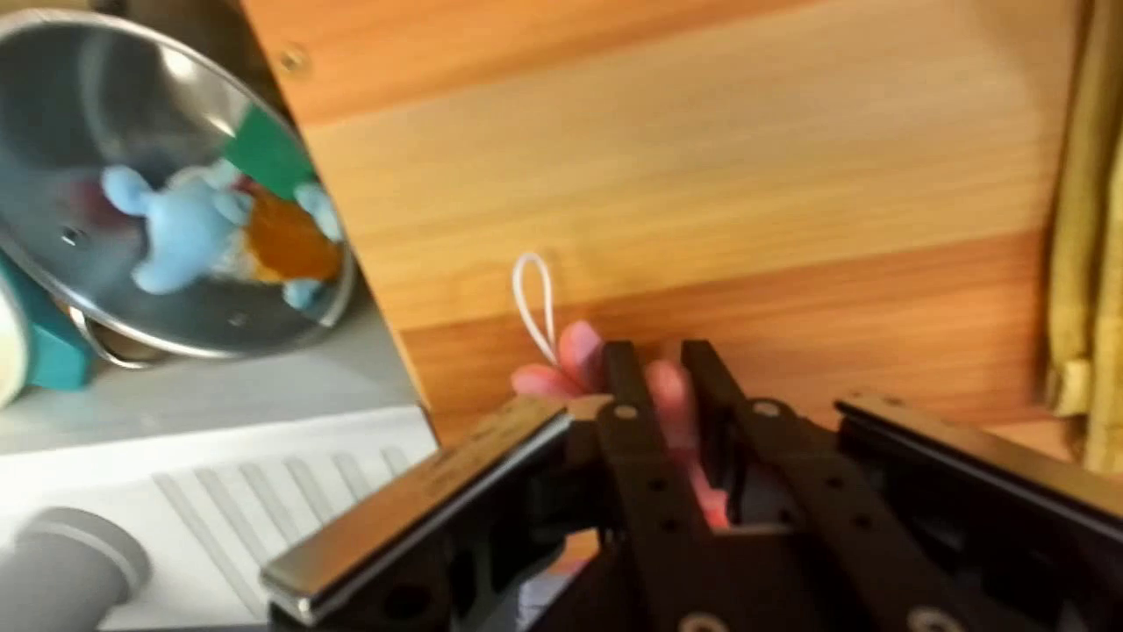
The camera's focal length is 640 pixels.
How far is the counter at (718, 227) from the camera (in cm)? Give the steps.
True size ≈ 17.2 cm
Edges: (346, 227), (1046, 227)
Size in the image = 1046 − 346 = 700 px
Distance = focal length × true size ÷ size in the image = 640 × 17.2 ÷ 700 = 15.7 cm
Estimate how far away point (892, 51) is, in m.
0.135
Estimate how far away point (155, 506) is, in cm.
24.5
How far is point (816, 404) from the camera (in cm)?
18.3
